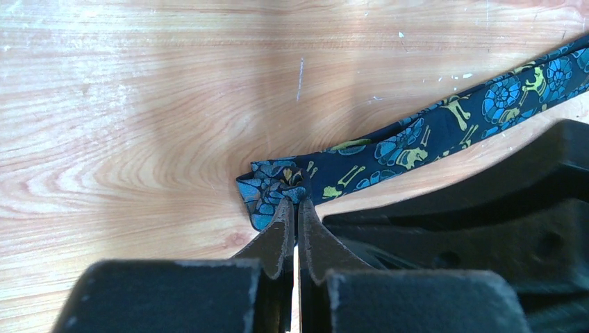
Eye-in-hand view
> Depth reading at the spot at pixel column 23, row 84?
The camera's distance to the spot at pixel column 23, row 84 comes out to 121 mm.
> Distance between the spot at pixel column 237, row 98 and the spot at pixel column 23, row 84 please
The Euclidean distance from the spot at pixel column 237, row 98 to the spot at pixel column 23, row 84 measures 88 mm.
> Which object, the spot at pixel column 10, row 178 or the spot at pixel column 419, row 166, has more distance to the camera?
Of the two, the spot at pixel column 10, row 178 and the spot at pixel column 419, row 166, the farther is the spot at pixel column 419, row 166.
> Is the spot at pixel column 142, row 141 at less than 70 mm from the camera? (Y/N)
N
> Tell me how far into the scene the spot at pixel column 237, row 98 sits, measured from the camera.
The camera depth at the spot at pixel column 237, row 98 is 157 mm.
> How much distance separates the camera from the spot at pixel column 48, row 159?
The spot at pixel column 48, row 159 is at a depth of 133 mm.
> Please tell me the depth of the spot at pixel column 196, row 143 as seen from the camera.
The camera sees the spot at pixel column 196, row 143 at a depth of 157 mm.
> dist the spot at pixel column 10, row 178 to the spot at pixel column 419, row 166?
The spot at pixel column 10, row 178 and the spot at pixel column 419, row 166 are 234 mm apart.
